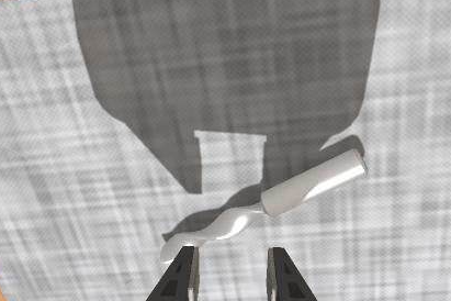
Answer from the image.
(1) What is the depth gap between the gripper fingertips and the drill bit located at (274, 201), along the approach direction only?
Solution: 18 mm
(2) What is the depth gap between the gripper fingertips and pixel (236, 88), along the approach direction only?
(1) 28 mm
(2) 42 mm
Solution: (1)
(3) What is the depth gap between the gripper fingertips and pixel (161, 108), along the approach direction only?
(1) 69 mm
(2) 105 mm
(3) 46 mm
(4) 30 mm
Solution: (4)
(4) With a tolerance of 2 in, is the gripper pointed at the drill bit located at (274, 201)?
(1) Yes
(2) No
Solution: (1)
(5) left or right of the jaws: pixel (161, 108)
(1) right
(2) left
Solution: (2)
